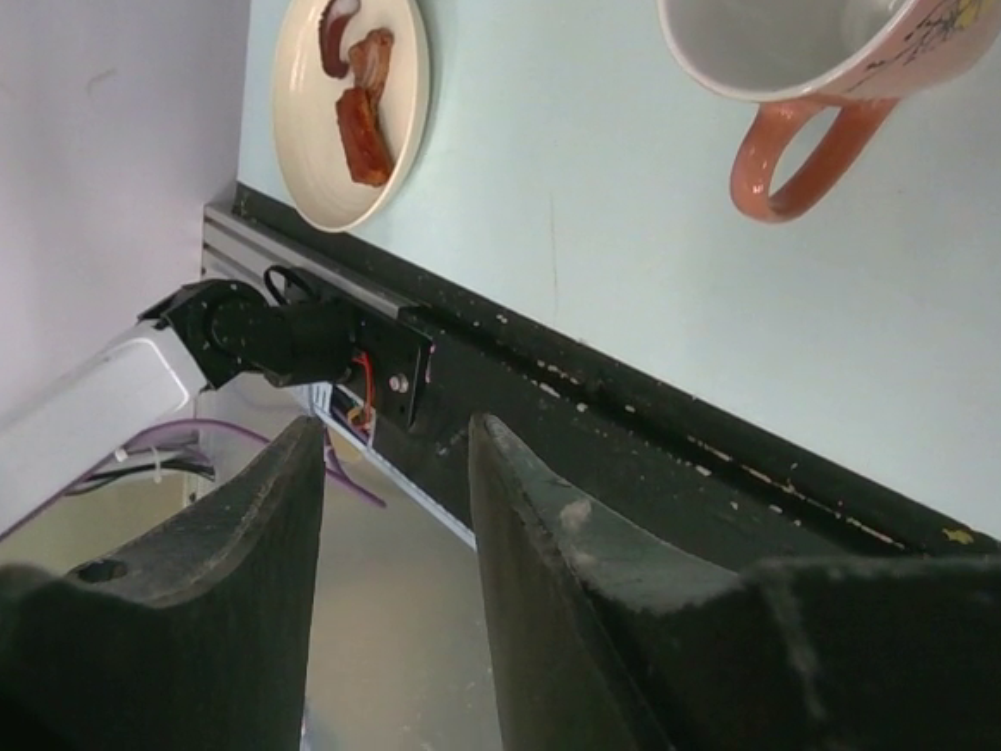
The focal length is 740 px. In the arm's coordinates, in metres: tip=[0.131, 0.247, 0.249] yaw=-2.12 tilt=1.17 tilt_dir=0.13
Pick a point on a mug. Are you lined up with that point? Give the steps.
Mug: at (820, 14)
Spot straight below the gripper: (908, 355)
Error right in the picture ≈ -0.027 m
Error up in the picture ≈ 0.129 m
Picture right, in the arm's axes = (cos(yaw), sin(yaw)) = (cos(-2.12), sin(-2.12)) = (-0.522, -0.853)
Picture up, in the arm's axes = (-sin(yaw), cos(yaw)) = (0.853, -0.522)
Move = error right × picture right + error up × picture up = -0.027 × (-0.522, -0.853) + 0.129 × (0.853, -0.522) = (0.124, -0.044) m
New position = tip + move = (0.131, 0.247) + (0.124, -0.044) = (0.255, 0.203) m
Distance to move = √(0.124² + (-0.044)²) = 0.132 m
Lined up (within 0.02 m)? 0.132 ≥ 0.02, so no
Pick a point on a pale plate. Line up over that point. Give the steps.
Pale plate: at (335, 200)
Spot straight below the gripper: (908, 355)
Error right in the picture ≈ -0.388 m
Error up in the picture ≈ 0.087 m
Picture right, in the arm's axes = (cos(yaw), sin(yaw)) = (cos(-2.12), sin(-2.12)) = (-0.522, -0.853)
Picture up, in the arm's axes = (-sin(yaw), cos(yaw)) = (0.853, -0.522)
Move = error right × picture right + error up × picture up = -0.388 × (-0.522, -0.853) + 0.087 × (0.853, -0.522) = (0.277, 0.286) m
New position = tip + move = (0.131, 0.247) + (0.277, 0.286) = (0.408, 0.533) m
Distance to move = √(0.277² + 0.286²) = 0.398 m
Already lined up (within 0.02 m)? 0.398 ≥ 0.02, so no
